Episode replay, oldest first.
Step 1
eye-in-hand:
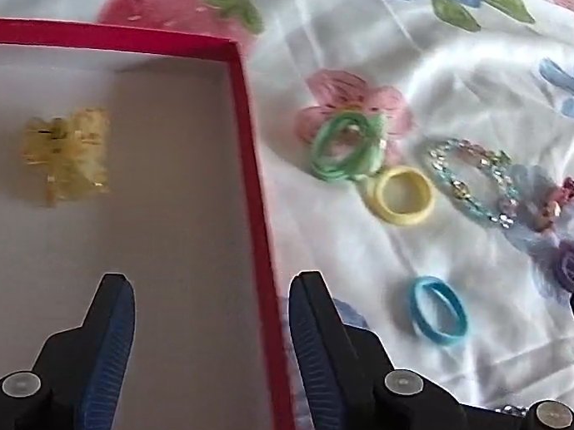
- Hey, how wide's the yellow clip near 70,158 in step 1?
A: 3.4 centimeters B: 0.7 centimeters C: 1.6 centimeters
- A
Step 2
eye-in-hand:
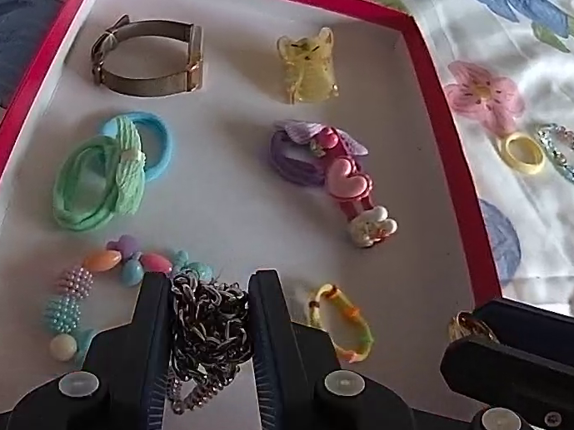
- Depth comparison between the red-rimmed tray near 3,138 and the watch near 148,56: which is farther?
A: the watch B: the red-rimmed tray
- A
